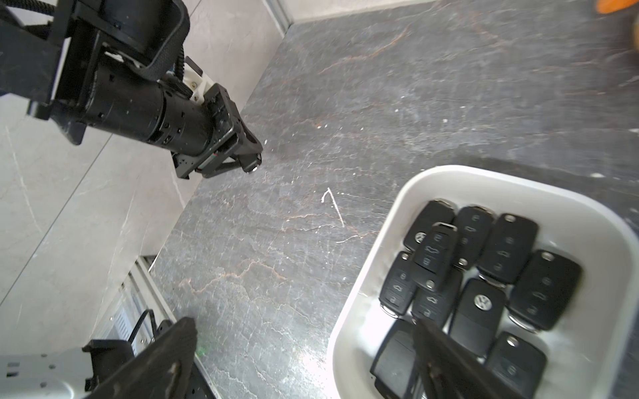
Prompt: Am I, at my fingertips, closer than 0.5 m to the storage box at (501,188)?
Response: Yes.

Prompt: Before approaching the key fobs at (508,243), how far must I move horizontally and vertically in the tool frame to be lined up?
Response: Right: 0.20 m, then down: 0.05 m.

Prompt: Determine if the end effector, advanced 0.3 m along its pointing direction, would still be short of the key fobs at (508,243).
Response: No.

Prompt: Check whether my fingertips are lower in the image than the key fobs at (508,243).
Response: Yes.

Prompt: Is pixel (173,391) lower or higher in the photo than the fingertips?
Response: Lower.

